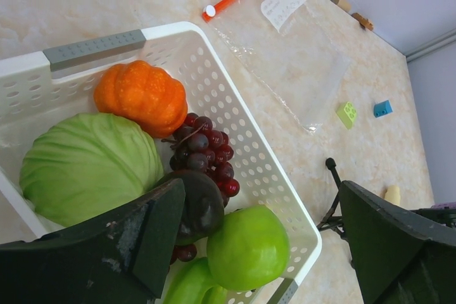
> State the lateral offset of the pale green cabbage with respect to the gripper tips. Reply in plain English.
120 mm to the left to line up with the pale green cabbage.
> In order to align with the white basket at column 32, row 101, should the arm translate left or right? Tell me briefly.
I'm going with left.
> How far must the jaws travel forward to reach the level of the white basket? Tell me briefly.
The white basket is 94 mm ahead.
